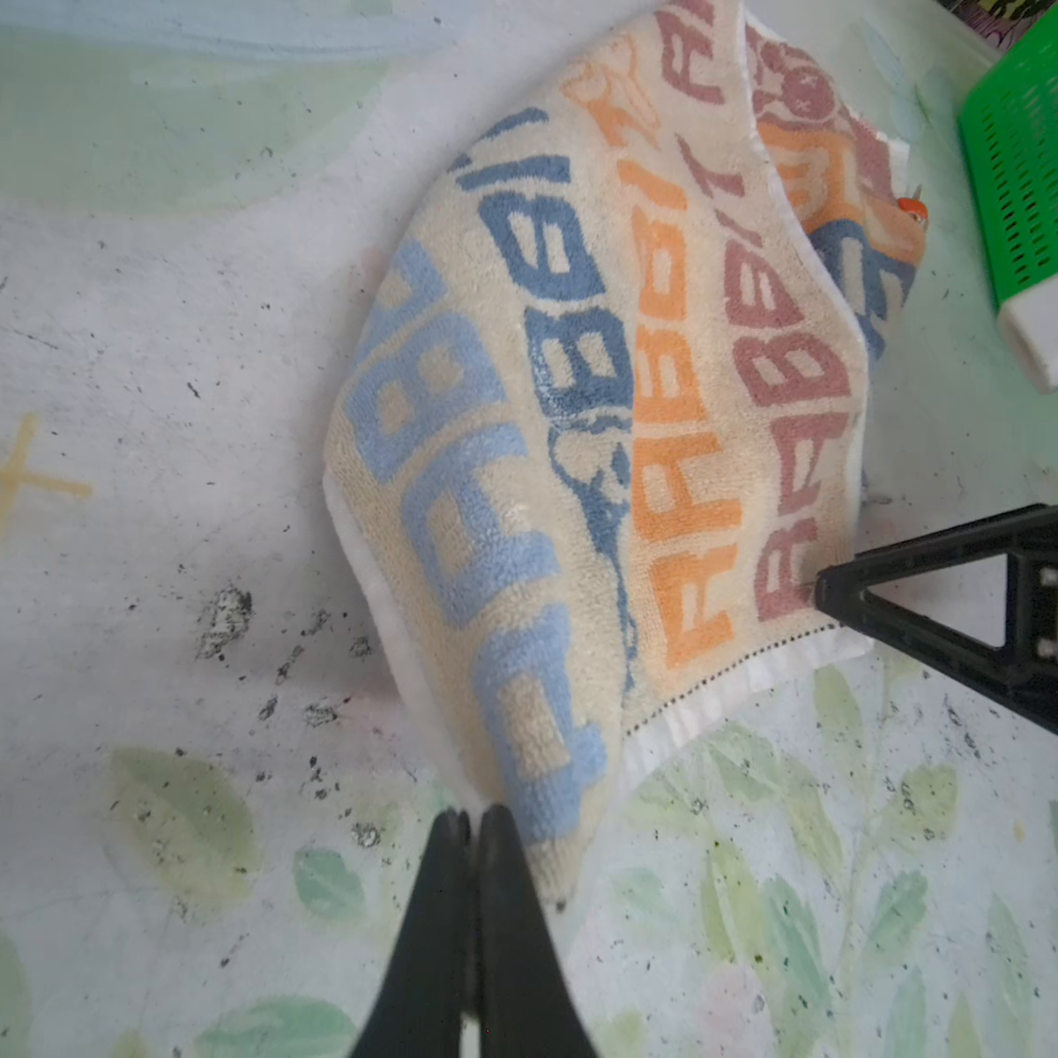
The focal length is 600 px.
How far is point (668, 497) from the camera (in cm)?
20.2
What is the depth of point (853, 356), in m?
0.244
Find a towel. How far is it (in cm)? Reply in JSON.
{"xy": [598, 413], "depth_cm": 18.5}
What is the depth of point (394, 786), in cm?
16.5
